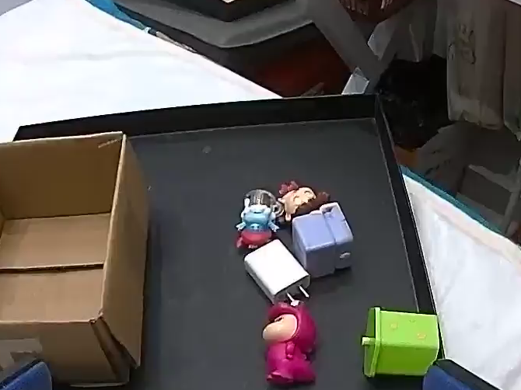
Prompt: the small doll at (289, 332), width
No need to be exact.
Response: 4 cm

Prompt: Roughly how long would you say the small doll at (289, 332) is? No need to be exact.
Response: 6 cm

Prompt: Would you say the small doll at (289, 332) or the cardboard box at (34, 266) is farther from the camera?
Response: the cardboard box

Prompt: How much is the distance from the small doll at (289, 332) to the black tray at (203, 356)? No need to be exact.
Response: 7 cm

Prompt: Where along the depth axis is the black tray at (203, 356), counting from the camera? No need to be exact.
Response: 43 cm

